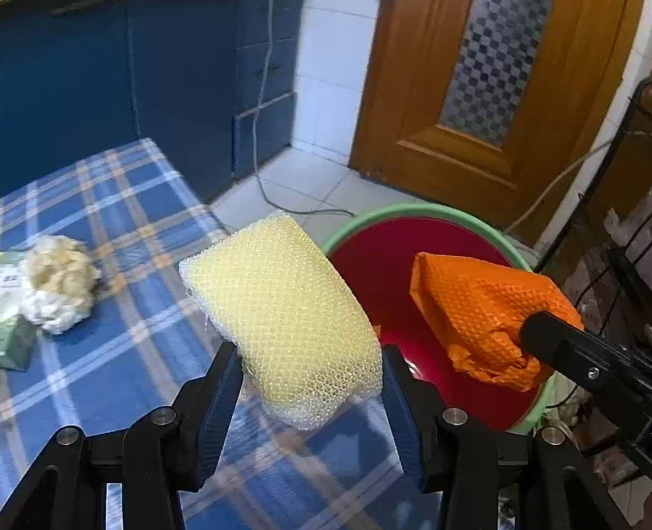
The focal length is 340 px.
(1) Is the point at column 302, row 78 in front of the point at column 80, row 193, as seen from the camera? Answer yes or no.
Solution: No
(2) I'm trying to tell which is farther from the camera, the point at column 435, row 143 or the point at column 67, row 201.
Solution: The point at column 435, row 143
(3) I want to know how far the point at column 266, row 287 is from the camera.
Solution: 11.9 cm
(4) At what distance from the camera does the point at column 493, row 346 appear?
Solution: 12.2 cm
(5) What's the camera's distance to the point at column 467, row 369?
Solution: 13.4 cm
